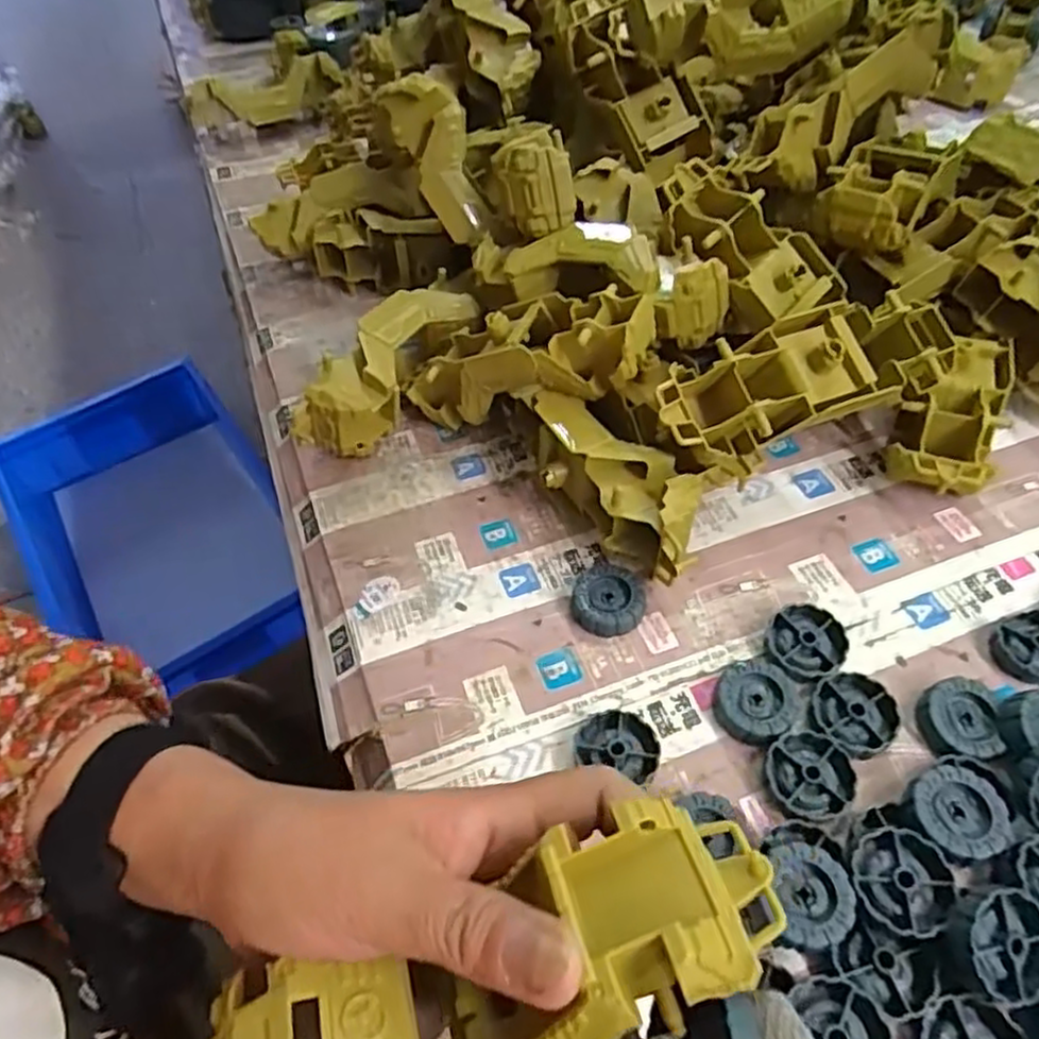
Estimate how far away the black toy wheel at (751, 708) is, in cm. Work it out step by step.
Opposite edges: (712, 702), (801, 702)
True span: about 4.4 cm
Span in the image = 801 - 712 = 89 px
Focal length: about 760 px
Distance = focal length * true span / span in the image = 760 * 4.4 / 89 = 37.6 cm
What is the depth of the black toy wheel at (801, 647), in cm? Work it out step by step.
Opposite edges: (764, 642), (848, 642)
True span: about 4.3 cm
Span in the image = 848 - 764 = 84 px
Distance = focal length * true span / span in the image = 760 * 4.3 / 84 = 38.9 cm
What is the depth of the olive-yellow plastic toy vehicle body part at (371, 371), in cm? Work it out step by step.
Opposite edges: (438, 288), (317, 447)
True span: about 13.3 cm
Span in the image = sqrt((438 - 317)^2 + (447 - 288)^2) = 200 px
Distance = focal length * true span / span in the image = 760 * 13.3 / 200 = 50.5 cm
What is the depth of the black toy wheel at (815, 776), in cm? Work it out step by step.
Opposite edges: (762, 776), (856, 776)
True span: about 4.3 cm
Span in the image = 856 - 762 = 94 px
Distance = focal length * true span / span in the image = 760 * 4.3 / 94 = 34.8 cm
